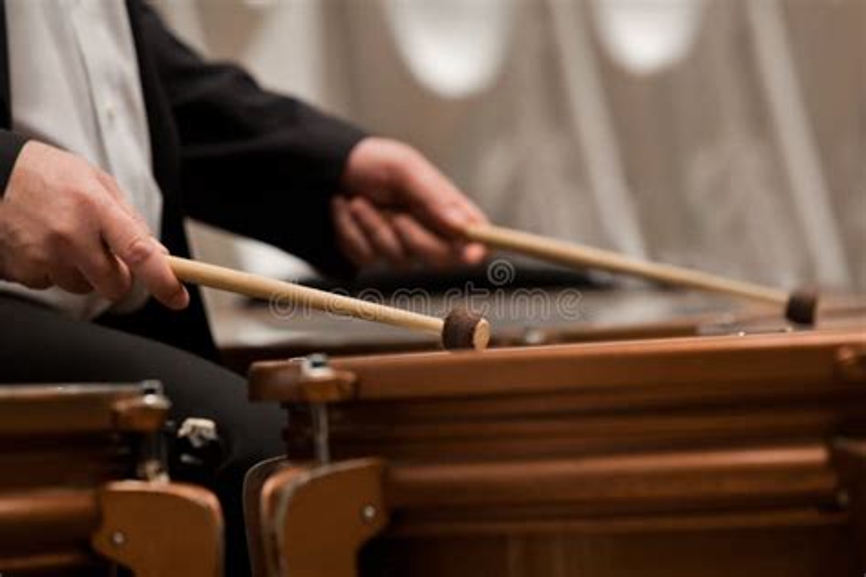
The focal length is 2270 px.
(1) Which is farther from the spot the photo was taken from, the spot at column 499, row 433 or the wooden mallet @ column 644, row 269?
Solution: The wooden mallet @ column 644, row 269
(2) Between the spot at column 751, row 440 and the wooden mallet @ column 644, row 269, what's the distance in centimetres?
Solution: 54.2 cm
(3) Estimate depth: the spot at column 594, row 433. Use centimetres.
Solution: 111.2 cm
